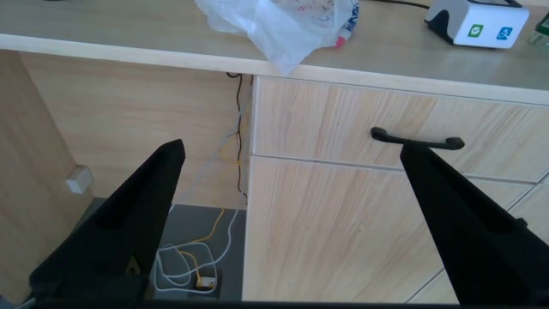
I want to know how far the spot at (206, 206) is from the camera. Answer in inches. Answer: ~51.7 inches
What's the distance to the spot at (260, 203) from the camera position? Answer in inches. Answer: ~20.7 inches
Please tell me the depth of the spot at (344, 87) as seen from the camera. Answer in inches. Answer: ~14.2 inches
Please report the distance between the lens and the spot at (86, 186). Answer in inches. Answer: ~47.3 inches
